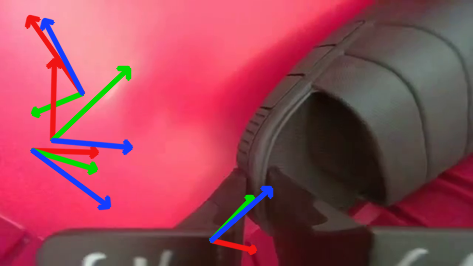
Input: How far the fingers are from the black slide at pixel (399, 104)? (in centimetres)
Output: About 6.6 centimetres.
